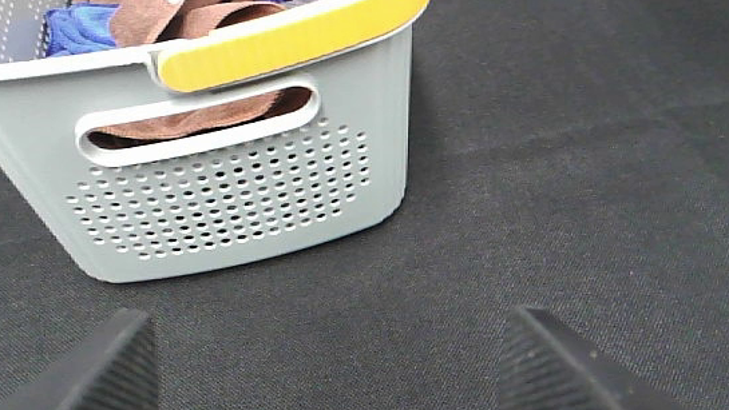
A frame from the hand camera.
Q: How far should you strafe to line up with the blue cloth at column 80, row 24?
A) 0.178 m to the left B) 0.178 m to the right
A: A
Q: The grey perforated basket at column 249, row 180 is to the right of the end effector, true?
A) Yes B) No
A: B
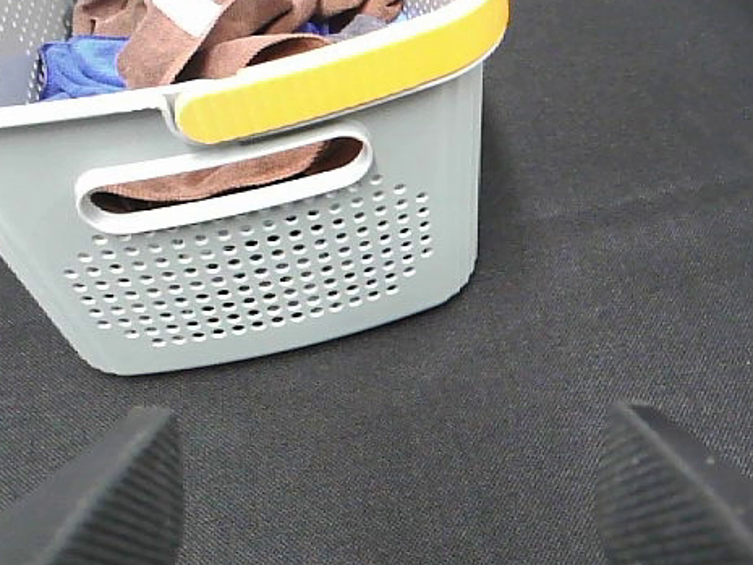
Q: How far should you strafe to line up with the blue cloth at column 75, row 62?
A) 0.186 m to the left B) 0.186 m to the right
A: A
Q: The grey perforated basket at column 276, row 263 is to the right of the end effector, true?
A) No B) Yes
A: A
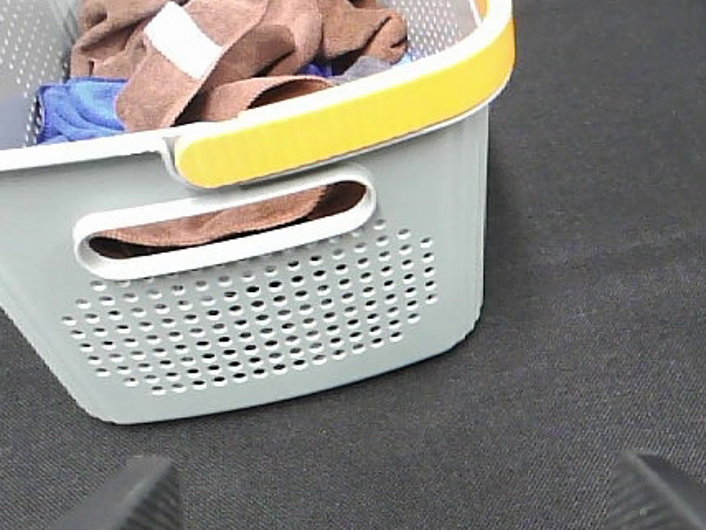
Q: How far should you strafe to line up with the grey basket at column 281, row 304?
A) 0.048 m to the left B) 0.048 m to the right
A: A
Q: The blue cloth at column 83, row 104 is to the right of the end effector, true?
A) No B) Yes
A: A
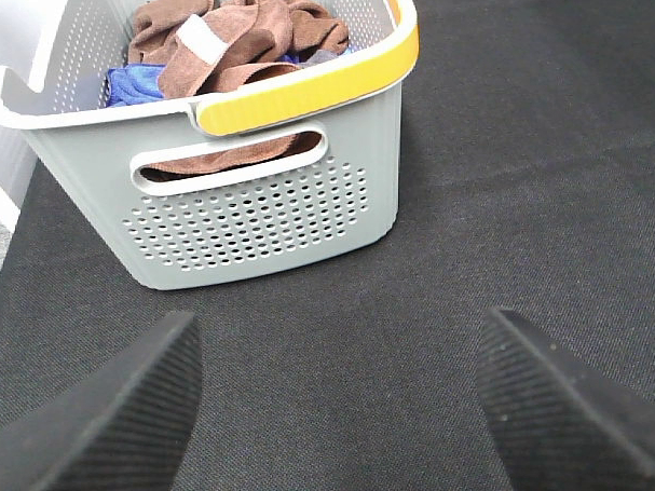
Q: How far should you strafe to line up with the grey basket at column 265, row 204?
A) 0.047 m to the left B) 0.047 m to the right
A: A
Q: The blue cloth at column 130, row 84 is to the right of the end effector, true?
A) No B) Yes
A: A
